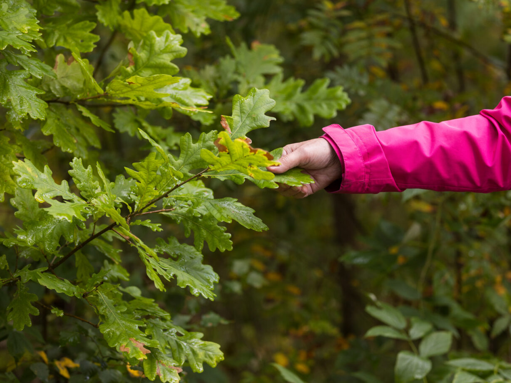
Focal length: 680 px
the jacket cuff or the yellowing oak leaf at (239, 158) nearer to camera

yellowing oak leaf

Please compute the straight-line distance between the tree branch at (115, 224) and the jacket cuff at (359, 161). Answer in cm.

42.9

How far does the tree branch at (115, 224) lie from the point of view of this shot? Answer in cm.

111.0

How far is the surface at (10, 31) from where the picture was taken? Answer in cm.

108.2

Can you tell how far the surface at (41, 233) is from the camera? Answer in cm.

109.5

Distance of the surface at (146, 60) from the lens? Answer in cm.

122.4

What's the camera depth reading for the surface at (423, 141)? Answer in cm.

124.0

